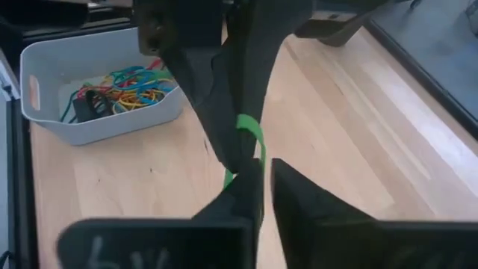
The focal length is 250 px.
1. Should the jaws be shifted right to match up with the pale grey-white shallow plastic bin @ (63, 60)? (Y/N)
N
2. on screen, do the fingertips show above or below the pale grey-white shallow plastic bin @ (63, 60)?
In the picture, the fingertips are below the pale grey-white shallow plastic bin @ (63, 60).
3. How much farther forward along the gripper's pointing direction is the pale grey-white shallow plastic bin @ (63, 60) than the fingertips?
It's 286 mm.
